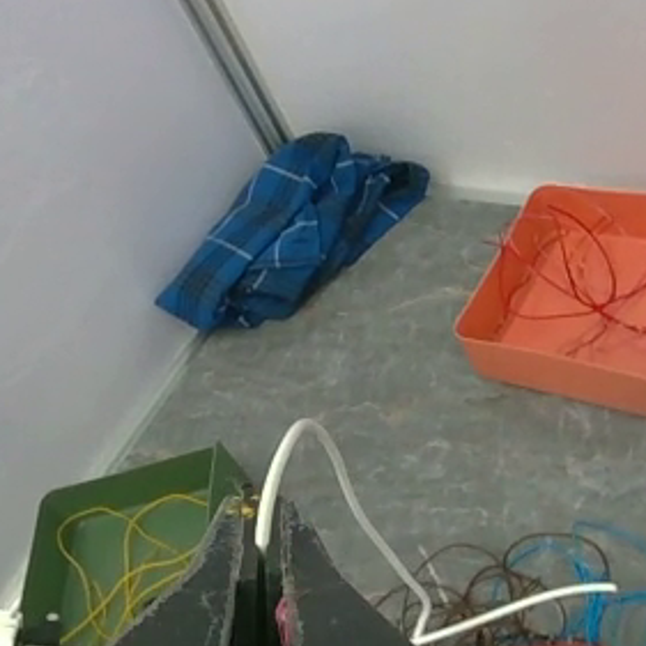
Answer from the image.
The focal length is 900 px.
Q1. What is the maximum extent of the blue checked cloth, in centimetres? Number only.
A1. 25.7

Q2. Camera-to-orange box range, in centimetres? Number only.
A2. 78.2

